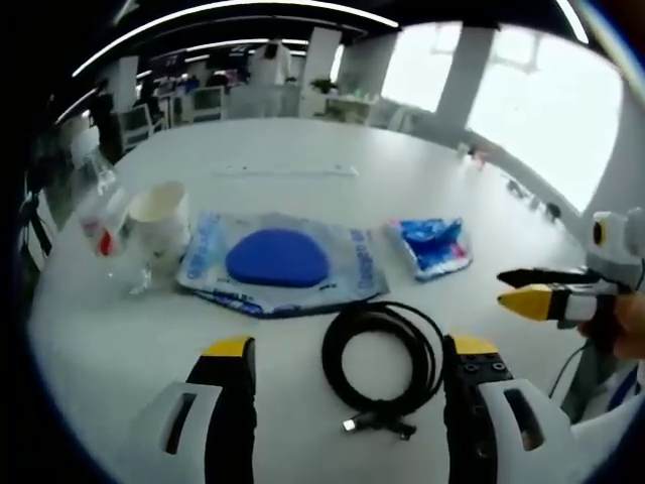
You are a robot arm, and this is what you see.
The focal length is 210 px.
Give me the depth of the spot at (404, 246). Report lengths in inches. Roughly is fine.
10 in
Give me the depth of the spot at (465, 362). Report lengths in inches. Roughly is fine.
3 in
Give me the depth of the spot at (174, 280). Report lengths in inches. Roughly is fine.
7 in
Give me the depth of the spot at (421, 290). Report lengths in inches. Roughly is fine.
10 in
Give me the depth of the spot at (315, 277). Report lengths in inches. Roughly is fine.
8 in
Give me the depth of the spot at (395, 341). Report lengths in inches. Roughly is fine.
7 in
